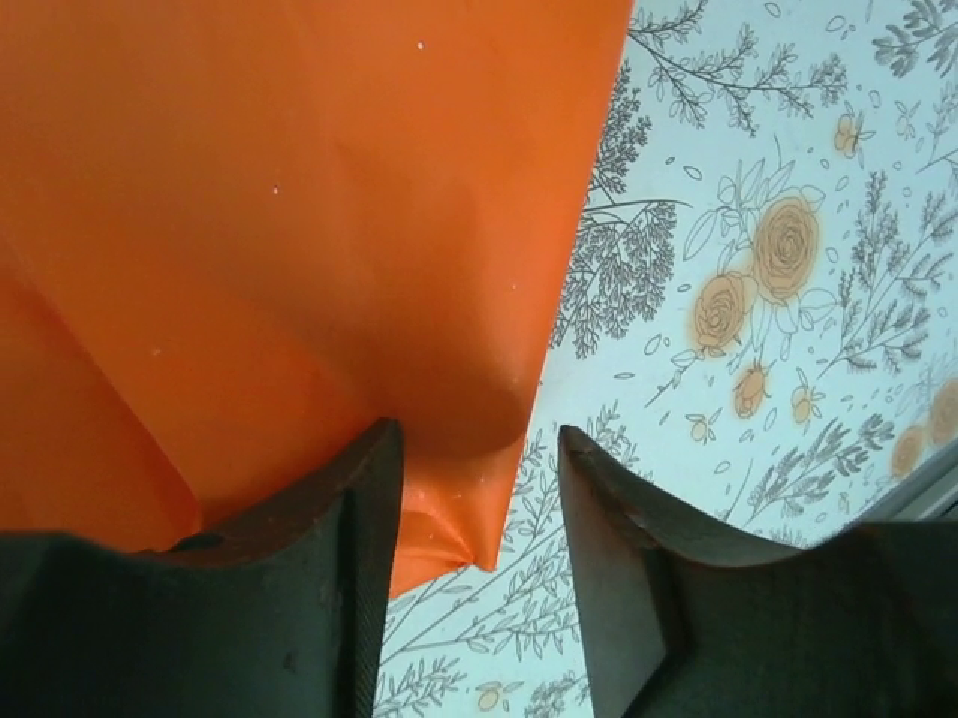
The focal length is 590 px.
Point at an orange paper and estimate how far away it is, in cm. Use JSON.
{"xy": [291, 216], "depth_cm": 12.4}
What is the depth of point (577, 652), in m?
0.206
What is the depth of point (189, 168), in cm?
11.4
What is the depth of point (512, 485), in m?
0.171
